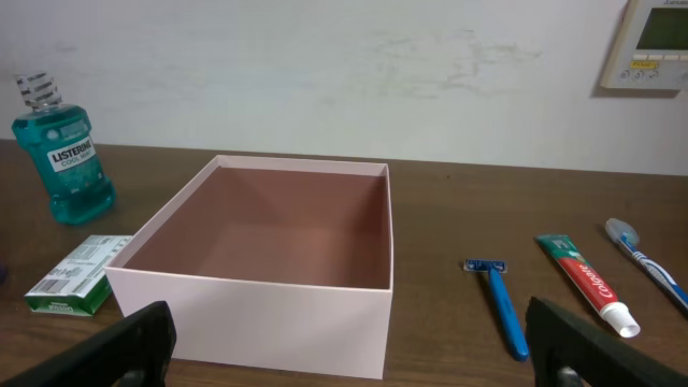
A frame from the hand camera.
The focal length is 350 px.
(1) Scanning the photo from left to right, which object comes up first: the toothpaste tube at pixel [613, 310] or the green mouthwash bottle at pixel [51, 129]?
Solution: The green mouthwash bottle.
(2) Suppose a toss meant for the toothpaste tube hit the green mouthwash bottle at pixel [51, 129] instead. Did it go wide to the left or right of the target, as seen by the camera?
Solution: Left.
